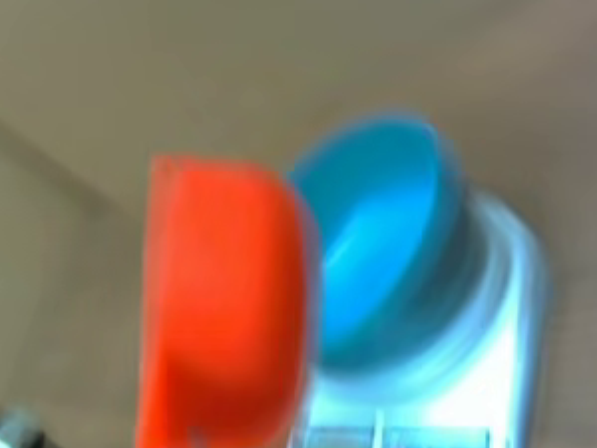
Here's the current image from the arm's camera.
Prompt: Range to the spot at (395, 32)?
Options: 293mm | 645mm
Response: 645mm

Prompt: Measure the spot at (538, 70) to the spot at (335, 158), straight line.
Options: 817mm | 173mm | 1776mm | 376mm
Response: 173mm

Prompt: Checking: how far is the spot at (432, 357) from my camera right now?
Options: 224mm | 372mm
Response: 372mm

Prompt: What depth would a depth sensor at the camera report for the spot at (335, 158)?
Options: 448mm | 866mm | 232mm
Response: 448mm

